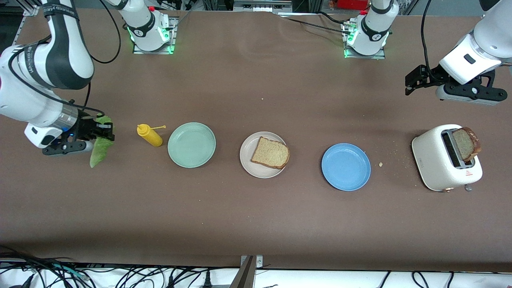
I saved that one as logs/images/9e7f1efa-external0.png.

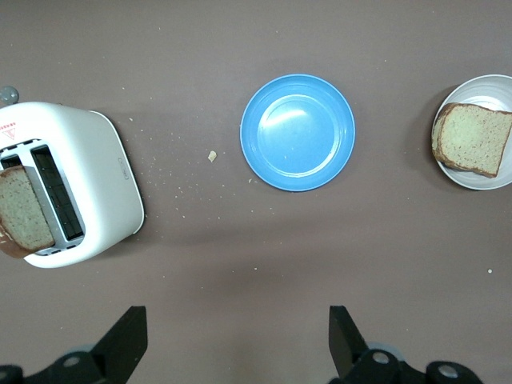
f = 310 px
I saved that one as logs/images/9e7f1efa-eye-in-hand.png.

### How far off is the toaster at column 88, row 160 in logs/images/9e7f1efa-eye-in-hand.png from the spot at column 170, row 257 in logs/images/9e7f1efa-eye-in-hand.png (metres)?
0.239 m

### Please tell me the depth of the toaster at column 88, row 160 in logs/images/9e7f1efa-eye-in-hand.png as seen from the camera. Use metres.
0.425 m

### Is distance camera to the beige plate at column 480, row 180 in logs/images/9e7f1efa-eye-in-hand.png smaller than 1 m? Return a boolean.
True

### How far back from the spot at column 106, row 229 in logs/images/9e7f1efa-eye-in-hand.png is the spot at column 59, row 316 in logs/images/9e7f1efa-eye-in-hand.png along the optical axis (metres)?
0.171 m

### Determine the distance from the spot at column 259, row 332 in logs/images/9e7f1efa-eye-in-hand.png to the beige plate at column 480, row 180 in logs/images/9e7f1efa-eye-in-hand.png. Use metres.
0.498 m

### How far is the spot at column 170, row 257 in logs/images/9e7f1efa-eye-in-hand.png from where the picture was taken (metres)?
0.584 m

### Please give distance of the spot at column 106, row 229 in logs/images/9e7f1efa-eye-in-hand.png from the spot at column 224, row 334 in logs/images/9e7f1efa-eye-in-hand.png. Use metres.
0.321 m

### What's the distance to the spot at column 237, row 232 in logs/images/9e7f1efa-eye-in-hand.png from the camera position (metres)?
0.578 m

